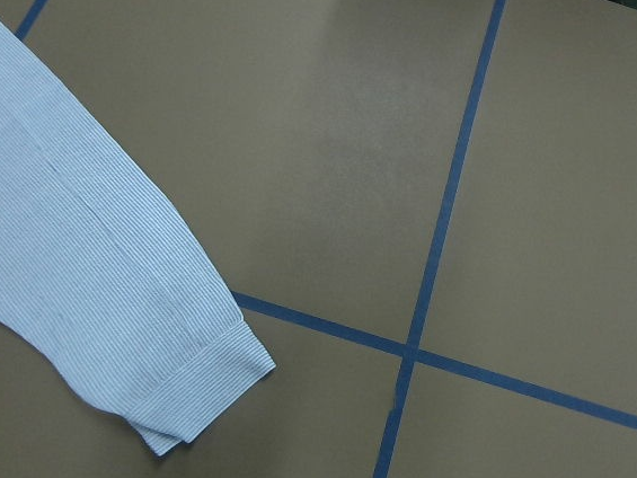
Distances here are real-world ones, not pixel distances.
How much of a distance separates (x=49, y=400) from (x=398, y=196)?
309mm

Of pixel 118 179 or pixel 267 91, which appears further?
pixel 267 91

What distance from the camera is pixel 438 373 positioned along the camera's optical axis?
15.74 inches

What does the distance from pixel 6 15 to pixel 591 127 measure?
0.54 metres

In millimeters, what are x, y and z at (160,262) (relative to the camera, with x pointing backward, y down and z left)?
(-408, 18, 123)

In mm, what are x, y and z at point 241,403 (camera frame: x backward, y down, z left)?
(-385, 121, 56)

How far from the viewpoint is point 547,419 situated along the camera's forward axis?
0.40 metres

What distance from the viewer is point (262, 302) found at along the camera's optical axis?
40.8cm

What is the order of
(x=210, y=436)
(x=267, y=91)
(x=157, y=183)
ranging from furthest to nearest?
(x=267, y=91)
(x=157, y=183)
(x=210, y=436)

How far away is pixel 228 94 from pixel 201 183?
0.09 metres

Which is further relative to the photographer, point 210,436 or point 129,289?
point 129,289

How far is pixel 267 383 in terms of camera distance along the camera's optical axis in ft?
1.28

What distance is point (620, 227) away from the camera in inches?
17.60

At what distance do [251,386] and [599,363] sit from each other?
10.84 inches

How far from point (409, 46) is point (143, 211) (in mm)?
283

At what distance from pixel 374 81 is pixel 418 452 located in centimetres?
31.5

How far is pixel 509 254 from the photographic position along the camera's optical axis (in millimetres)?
433

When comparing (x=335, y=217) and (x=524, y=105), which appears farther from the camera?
(x=524, y=105)

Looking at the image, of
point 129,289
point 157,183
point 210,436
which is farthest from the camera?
point 157,183

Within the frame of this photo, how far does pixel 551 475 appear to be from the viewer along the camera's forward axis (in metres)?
0.38

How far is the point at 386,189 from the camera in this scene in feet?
1.45

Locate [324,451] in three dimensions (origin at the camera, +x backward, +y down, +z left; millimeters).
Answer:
(-378, 155, -4)

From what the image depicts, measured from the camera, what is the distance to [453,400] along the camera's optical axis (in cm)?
39.5
